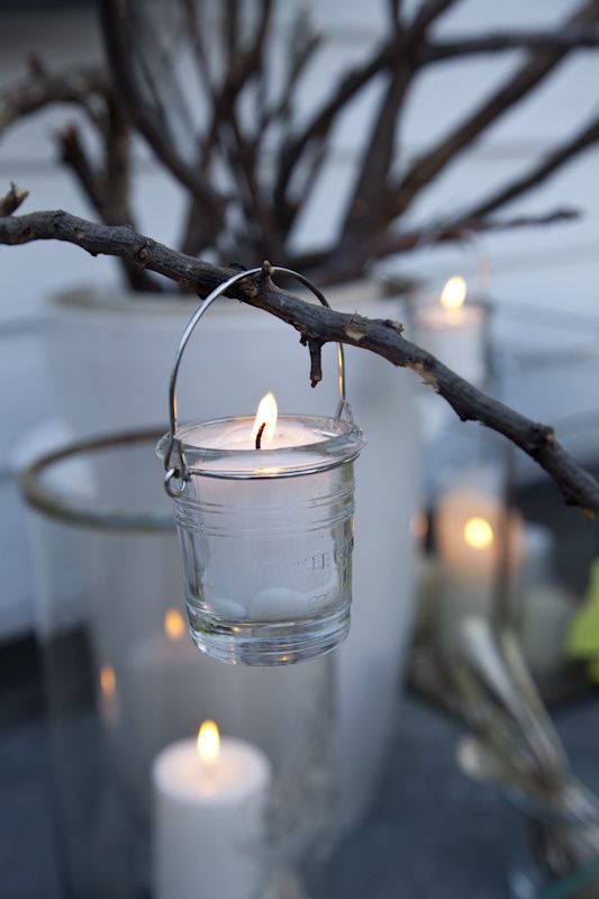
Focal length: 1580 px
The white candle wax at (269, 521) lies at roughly 51.1 centimeters from the camera.
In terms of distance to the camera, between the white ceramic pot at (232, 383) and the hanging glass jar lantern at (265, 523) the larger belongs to the white ceramic pot.
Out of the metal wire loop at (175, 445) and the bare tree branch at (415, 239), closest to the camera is the metal wire loop.
